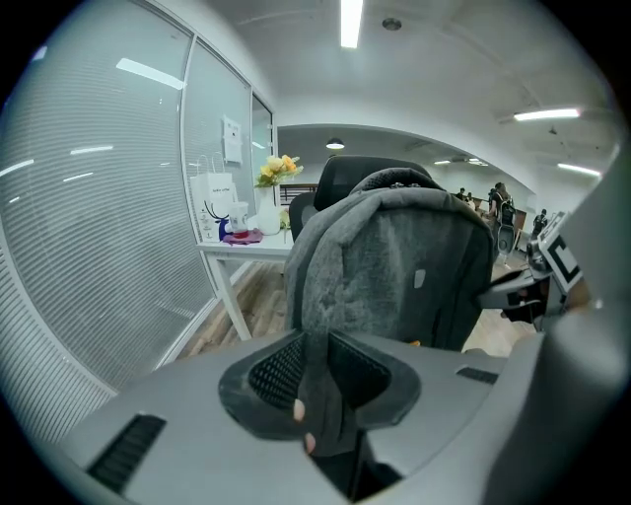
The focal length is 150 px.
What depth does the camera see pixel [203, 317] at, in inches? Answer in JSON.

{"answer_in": 40.7}

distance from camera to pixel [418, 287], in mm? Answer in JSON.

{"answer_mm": 141}

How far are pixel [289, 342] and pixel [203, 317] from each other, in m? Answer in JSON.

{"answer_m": 1.413}

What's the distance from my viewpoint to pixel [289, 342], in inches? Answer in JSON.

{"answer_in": 3.2}

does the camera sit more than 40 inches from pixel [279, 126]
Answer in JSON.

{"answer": true}

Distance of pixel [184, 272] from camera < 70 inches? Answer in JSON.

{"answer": true}

